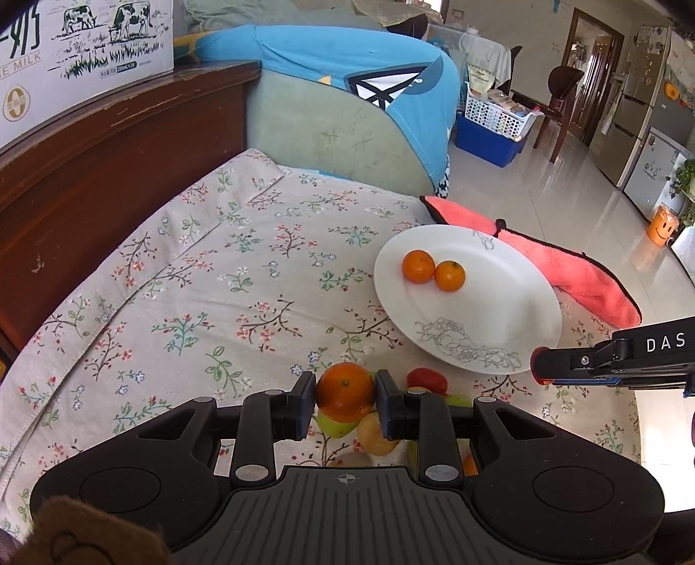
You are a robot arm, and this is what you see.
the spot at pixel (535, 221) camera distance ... 118 centimeters
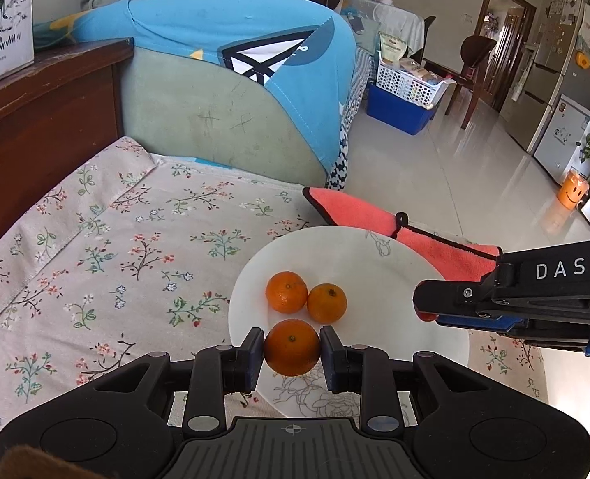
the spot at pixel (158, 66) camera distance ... 33 centimeters
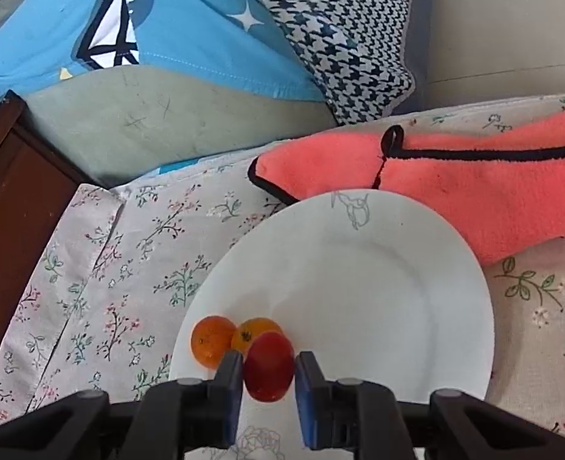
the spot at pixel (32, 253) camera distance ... 46 centimeters
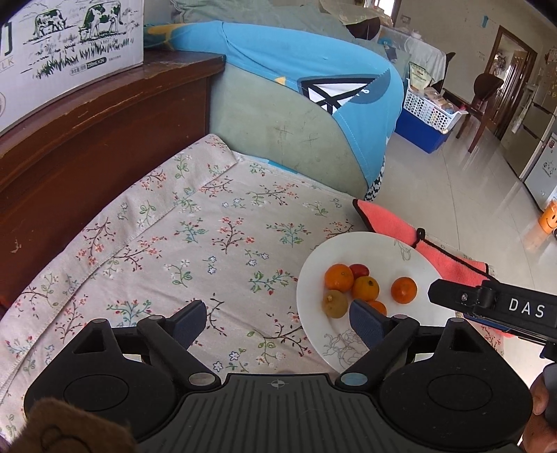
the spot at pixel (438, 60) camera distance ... 151 centimeters
